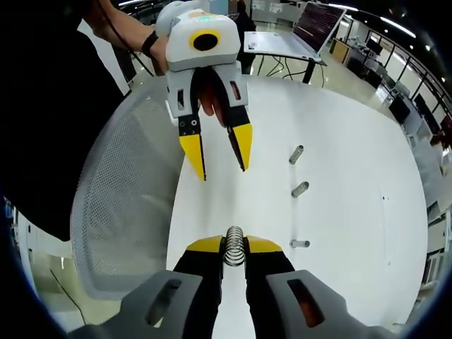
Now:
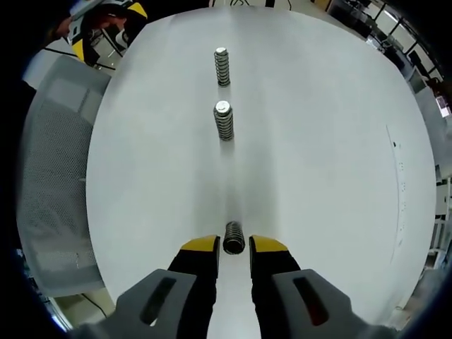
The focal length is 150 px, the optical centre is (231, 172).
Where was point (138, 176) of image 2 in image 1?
[239, 210]
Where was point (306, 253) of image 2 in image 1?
[328, 260]
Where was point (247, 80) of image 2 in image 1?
[304, 162]
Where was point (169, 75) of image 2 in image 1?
[256, 145]
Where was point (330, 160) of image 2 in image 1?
[341, 211]
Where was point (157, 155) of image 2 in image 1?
[255, 200]
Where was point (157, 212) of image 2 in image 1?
[252, 234]
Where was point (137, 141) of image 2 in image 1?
[238, 188]
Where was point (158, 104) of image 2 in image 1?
[252, 165]
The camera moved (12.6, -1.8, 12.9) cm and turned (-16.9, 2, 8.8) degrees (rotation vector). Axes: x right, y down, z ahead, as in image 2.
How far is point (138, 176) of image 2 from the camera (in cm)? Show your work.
Match in image 1: (239, 210)
Lens distortion: too large to triangulate
Depth by eye ≈ 16.0 cm
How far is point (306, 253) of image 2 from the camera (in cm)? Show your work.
Match in image 1: (328, 260)
Lens distortion: too large to triangulate
Depth by eye ≈ 14.4 cm
